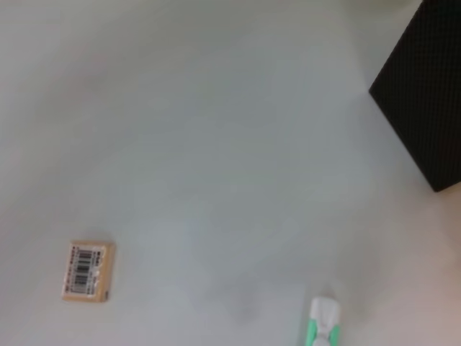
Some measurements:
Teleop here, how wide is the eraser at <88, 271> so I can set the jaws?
The real-world width of the eraser at <88, 271> is close to 2.3 cm.
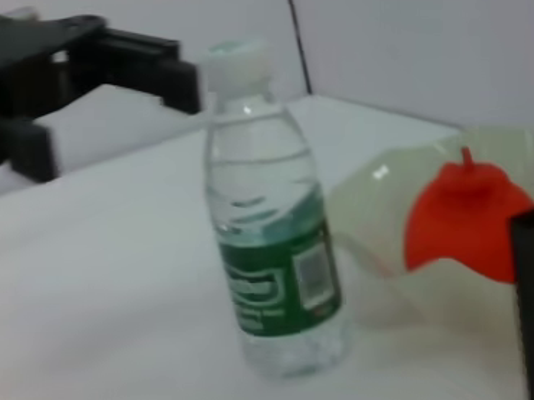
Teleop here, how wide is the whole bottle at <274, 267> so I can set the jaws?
The real-world width of the whole bottle at <274, 267> is close to 5.9 cm.
